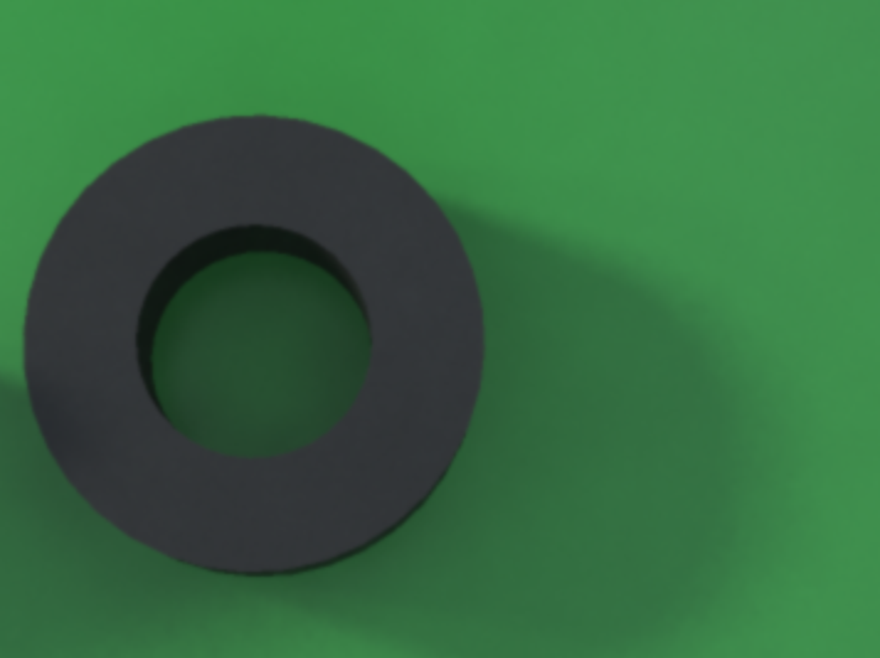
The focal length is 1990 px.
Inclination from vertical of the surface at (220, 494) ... 90 deg
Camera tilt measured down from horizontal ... 81 deg
